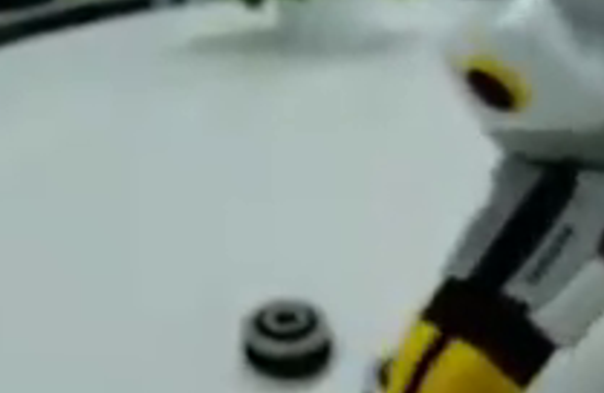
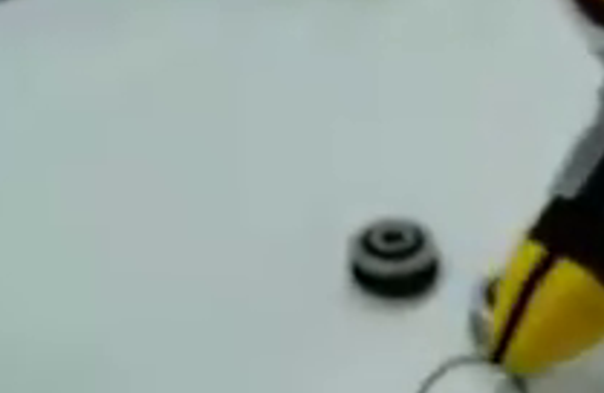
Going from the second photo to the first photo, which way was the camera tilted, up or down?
Up

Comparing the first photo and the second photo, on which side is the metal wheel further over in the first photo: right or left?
Left

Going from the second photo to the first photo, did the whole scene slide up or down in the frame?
Down

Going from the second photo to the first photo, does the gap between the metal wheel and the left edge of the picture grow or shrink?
Shrink

